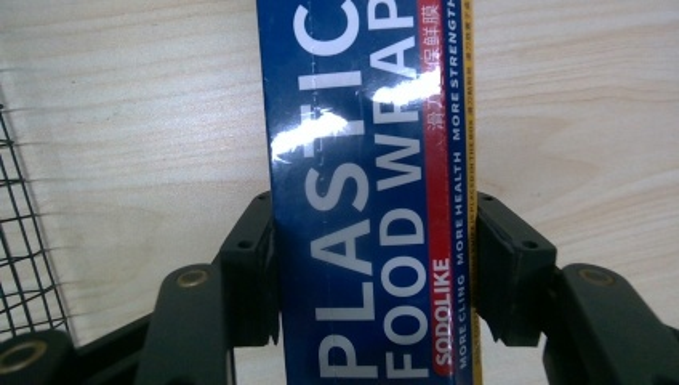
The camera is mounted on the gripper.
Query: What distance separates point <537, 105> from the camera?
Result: I'd estimate 5.4 inches.
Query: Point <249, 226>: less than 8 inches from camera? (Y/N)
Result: Y.
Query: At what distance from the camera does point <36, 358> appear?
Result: 2.1 inches or so.
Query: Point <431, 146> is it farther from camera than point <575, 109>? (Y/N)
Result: N.
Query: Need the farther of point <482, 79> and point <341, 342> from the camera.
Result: Point <482, 79> is further away.
